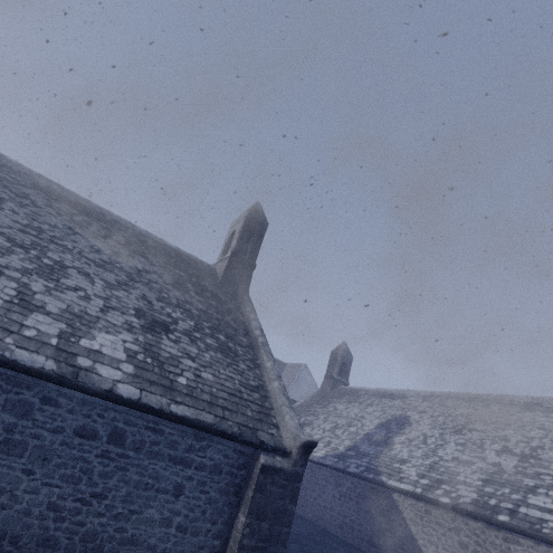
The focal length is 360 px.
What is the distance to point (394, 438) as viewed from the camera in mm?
18865

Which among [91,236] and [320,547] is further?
[320,547]

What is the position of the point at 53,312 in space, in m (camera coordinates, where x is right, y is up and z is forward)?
(-4.77, -0.79, 7.28)

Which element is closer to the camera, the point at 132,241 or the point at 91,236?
the point at 91,236

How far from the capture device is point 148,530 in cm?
636

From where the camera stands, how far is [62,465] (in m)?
5.88

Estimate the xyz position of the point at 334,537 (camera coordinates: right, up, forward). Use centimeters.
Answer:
(260, -1187, 1542)

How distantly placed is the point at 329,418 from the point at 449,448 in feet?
30.0

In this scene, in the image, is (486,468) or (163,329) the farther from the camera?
(486,468)

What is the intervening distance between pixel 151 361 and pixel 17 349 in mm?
2673

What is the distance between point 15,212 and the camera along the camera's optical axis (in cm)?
954

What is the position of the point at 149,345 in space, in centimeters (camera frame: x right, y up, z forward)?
(-309, -170, 832)

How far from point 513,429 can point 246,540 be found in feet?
49.5

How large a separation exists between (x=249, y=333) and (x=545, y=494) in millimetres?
11461

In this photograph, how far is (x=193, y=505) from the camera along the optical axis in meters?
6.92

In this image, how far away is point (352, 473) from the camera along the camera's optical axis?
16937 millimetres

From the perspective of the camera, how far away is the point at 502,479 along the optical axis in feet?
44.2

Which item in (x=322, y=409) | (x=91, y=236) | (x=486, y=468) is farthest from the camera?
(x=322, y=409)

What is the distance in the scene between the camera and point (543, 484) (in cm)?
1268

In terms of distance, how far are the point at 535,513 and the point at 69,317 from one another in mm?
15134

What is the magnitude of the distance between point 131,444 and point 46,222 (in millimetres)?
7090

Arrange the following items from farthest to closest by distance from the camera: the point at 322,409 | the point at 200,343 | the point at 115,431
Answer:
the point at 322,409 > the point at 200,343 > the point at 115,431

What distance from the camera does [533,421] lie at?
16.8 m
